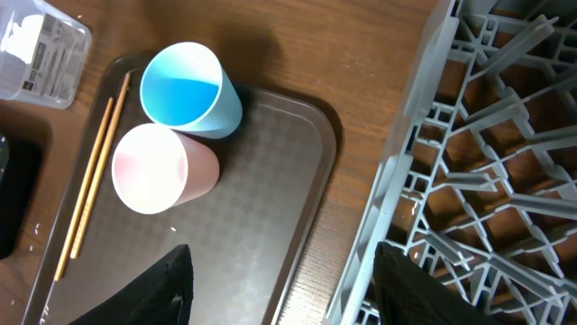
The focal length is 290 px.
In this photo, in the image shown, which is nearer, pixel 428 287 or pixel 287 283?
pixel 428 287

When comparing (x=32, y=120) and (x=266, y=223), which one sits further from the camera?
(x=32, y=120)

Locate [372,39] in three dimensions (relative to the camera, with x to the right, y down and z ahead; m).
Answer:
(0.089, -0.125, 0.299)

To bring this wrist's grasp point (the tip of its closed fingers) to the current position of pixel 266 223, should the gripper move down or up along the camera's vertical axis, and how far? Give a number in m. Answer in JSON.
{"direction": "down", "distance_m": 0.031}

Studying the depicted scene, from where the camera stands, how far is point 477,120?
0.231 metres

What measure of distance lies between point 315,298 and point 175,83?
25.5 cm

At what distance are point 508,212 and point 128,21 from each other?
0.470 m

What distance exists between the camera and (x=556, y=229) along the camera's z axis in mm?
239

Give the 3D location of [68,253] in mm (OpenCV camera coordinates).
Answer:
(-273, 116, 365)

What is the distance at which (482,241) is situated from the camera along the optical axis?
9.89 inches

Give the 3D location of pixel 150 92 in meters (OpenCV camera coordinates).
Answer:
(-0.121, -0.061, 0.259)

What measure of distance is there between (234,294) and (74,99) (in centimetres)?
32.5

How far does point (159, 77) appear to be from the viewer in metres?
0.266

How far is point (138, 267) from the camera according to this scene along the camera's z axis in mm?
343

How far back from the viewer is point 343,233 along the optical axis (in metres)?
0.294

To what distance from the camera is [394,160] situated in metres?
0.206

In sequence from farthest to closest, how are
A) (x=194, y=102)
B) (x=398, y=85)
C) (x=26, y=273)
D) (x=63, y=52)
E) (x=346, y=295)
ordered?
1. (x=26, y=273)
2. (x=63, y=52)
3. (x=194, y=102)
4. (x=398, y=85)
5. (x=346, y=295)

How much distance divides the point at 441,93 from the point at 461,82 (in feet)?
0.065

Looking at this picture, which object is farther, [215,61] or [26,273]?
[26,273]

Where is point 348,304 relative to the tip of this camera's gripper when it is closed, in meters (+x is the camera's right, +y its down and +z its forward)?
(0.042, 0.061, 0.099)

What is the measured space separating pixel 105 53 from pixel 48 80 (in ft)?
0.238

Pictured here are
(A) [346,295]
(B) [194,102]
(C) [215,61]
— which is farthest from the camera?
(B) [194,102]

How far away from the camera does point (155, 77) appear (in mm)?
264

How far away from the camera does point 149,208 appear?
0.819 feet

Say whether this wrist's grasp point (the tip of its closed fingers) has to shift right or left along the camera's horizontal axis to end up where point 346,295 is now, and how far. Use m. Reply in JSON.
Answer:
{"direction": "right", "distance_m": 0.047}

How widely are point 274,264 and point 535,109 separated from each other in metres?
0.284

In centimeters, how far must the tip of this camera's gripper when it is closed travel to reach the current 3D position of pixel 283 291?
22.7
